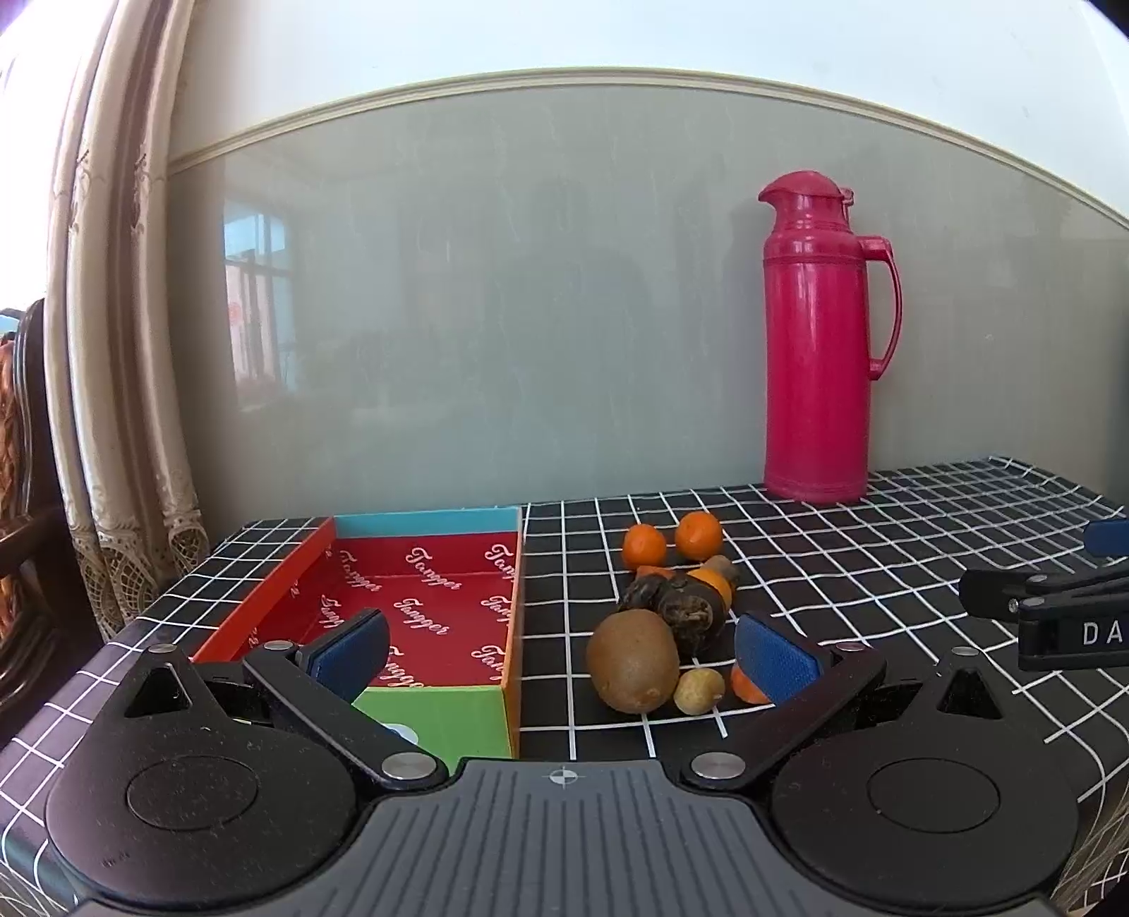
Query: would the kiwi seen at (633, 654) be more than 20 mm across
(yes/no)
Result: Yes
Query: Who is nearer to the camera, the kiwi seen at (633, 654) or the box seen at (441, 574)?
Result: The kiwi
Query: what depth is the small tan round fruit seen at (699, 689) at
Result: 253 mm
